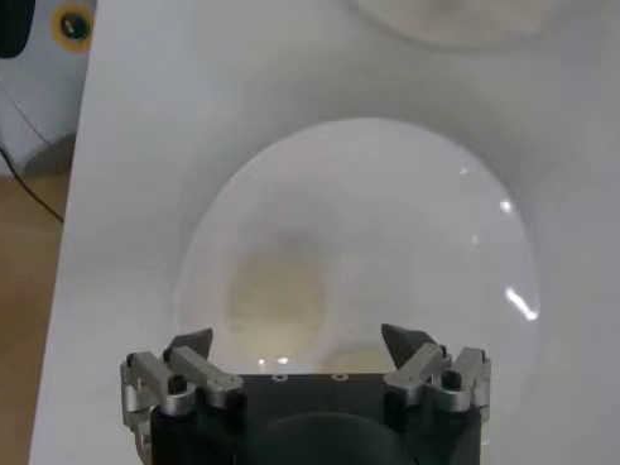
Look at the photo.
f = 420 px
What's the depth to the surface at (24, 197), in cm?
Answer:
97.1 cm
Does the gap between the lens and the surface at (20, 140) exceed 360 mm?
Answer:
yes
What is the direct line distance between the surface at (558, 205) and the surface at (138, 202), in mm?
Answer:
380 mm
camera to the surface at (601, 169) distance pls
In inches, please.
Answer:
16.5 in
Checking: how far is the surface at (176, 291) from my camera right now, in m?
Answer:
0.299 m
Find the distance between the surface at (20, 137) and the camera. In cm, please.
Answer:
73.1 cm
